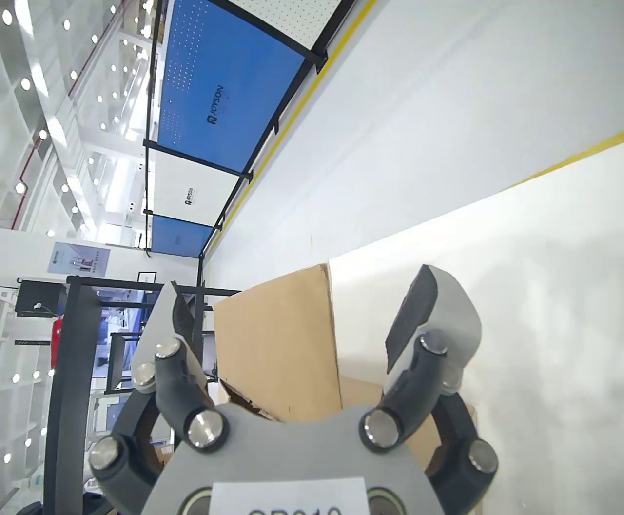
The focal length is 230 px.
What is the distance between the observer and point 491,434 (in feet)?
0.645

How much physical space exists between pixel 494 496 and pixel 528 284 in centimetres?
18.9

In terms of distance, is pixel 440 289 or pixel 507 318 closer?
pixel 440 289

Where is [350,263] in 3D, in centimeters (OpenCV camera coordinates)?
(8.1, 1.2, 40.3)

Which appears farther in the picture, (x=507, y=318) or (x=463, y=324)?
(x=507, y=318)

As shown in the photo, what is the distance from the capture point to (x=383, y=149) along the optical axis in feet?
3.974

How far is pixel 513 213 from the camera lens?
20.7cm

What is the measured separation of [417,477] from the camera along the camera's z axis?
0.168 feet

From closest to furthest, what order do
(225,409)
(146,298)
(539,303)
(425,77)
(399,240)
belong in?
1. (225,409)
2. (539,303)
3. (399,240)
4. (425,77)
5. (146,298)

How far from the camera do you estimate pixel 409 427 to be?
2.37 inches

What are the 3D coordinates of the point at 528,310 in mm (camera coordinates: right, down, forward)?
(195, 45, 189)

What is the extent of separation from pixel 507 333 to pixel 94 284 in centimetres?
85.9

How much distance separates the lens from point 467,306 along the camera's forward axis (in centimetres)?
8.0

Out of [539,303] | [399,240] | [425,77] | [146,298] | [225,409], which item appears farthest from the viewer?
[146,298]

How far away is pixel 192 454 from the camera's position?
2.17 inches

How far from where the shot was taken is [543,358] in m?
0.175

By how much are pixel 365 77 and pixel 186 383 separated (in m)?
1.837

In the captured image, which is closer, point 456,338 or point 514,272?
point 456,338

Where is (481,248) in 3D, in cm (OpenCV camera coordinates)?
(18.2, -0.9, 22.9)

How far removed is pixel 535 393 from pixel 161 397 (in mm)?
266

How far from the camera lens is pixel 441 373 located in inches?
2.73

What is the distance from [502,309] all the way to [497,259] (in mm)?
47

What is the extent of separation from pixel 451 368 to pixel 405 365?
0.019 meters
